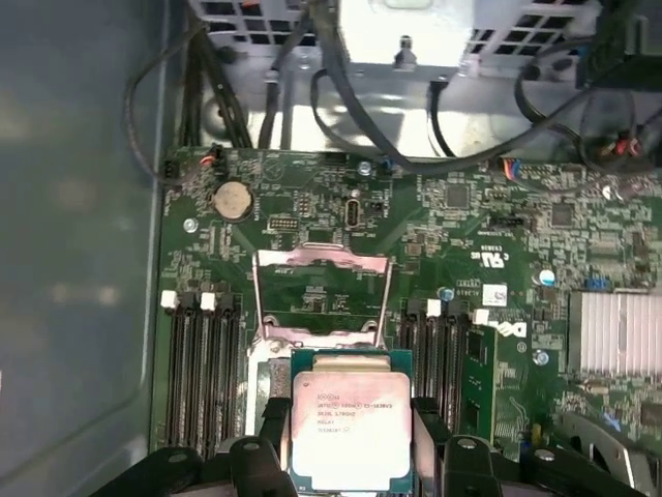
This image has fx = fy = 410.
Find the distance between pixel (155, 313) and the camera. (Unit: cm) I'd say 22.6 cm.
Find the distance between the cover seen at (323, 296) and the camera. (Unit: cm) I'd say 22.5 cm.
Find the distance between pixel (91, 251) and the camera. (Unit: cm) I'd say 16.8 cm.
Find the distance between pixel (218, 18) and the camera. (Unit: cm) I'd say 21.3 cm.
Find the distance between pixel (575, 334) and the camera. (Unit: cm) I'd say 21.5 cm.
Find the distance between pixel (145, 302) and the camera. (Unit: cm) I'd say 21.9 cm.
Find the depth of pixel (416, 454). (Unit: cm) Roughly 13.8 cm.
